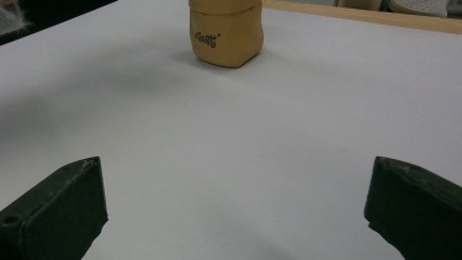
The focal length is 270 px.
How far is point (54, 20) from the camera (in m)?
0.576
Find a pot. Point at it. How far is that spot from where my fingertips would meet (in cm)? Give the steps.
Where the fingertips would meet: at (231, 163), depth ≈ 11.2 cm
Pot: at (227, 33), depth ≈ 27.1 cm
Forward = object depth - fingertip depth = 27.1 - 11.2 = 15.9 cm
Right of the fingertips ≈ 0.9 cm
Down from the fingertips ≈ -12.2 cm
Straight-line distance = √(forward² + right² + down²) = √(15.9² + 0.9² + (-12.2)²) = 20.1 cm
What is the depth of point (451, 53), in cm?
25.3
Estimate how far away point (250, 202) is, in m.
0.171
